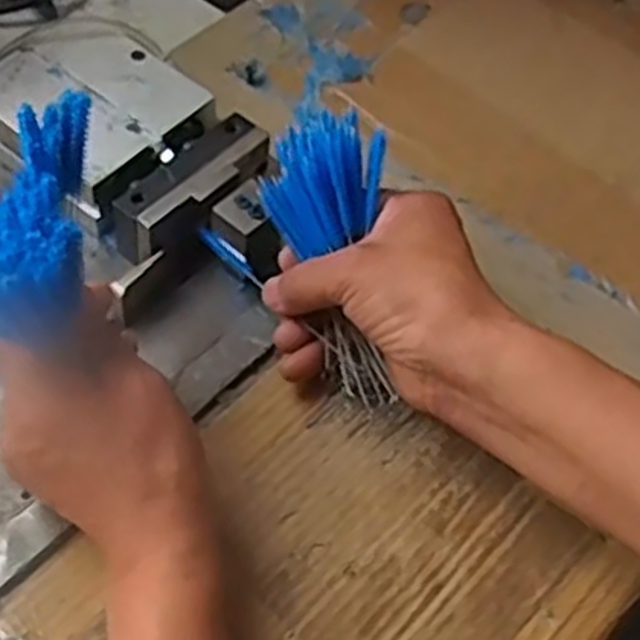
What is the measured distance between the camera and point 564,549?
0.451 m

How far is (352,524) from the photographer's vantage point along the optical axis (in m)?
0.439

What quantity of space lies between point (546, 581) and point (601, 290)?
181 millimetres

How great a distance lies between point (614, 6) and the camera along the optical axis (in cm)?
72.3

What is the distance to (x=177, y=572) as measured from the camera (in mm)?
350

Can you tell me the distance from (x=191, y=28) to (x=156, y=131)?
0.561 feet

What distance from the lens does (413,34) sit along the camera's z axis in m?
0.663

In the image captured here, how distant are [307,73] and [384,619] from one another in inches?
14.52

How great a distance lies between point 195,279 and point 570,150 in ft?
0.858

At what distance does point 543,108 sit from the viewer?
63.3 cm

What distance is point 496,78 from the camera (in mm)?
651

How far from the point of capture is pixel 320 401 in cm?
47.6

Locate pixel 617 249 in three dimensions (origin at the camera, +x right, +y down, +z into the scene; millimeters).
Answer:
(170, -37, 576)

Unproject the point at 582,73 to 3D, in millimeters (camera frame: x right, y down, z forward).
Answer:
(167, -155, 664)

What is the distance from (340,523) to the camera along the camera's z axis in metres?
0.438

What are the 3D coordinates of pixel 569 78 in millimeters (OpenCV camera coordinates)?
(157, -151, 658)

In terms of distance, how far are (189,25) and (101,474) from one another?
1.331ft
